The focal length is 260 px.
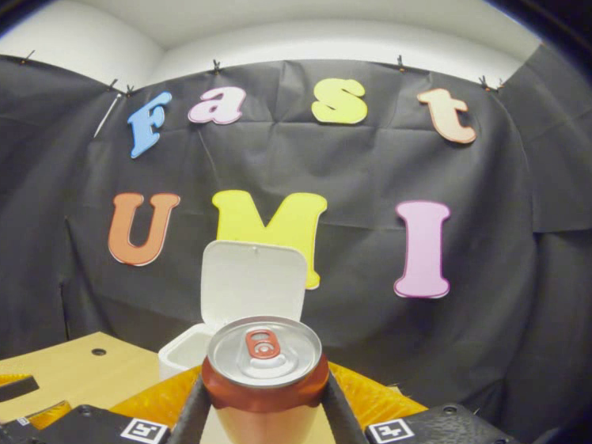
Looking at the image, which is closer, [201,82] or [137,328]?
[137,328]

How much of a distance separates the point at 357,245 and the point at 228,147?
0.562 meters

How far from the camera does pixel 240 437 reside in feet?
0.299

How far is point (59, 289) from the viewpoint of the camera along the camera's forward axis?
2.336ft

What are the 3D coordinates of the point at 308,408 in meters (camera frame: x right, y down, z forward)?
(0.009, 0.102, 0.092)

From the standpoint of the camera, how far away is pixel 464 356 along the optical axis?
0.551 metres

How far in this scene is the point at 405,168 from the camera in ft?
2.343

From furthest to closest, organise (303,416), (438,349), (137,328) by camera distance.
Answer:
(137,328) → (438,349) → (303,416)

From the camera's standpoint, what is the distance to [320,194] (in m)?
0.747

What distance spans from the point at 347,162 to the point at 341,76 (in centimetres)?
44.8

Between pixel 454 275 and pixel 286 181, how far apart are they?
590mm

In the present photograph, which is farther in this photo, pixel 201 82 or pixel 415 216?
pixel 201 82

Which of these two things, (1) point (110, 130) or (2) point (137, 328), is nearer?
(2) point (137, 328)

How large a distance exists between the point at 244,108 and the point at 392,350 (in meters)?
1.055

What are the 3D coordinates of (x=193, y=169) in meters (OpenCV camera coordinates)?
(-0.356, -0.220, 0.835)

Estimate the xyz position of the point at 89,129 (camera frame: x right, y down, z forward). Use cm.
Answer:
(-96.9, -57.0, 84.2)

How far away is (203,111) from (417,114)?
2.610ft

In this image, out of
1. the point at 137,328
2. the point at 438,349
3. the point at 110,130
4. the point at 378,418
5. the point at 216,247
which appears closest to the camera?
the point at 378,418

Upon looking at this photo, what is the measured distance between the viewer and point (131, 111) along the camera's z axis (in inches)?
36.94

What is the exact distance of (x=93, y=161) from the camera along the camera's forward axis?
86.2 centimetres

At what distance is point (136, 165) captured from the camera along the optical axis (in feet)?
2.849

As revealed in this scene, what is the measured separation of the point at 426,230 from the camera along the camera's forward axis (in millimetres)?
642

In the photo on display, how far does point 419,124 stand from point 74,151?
1.418 m
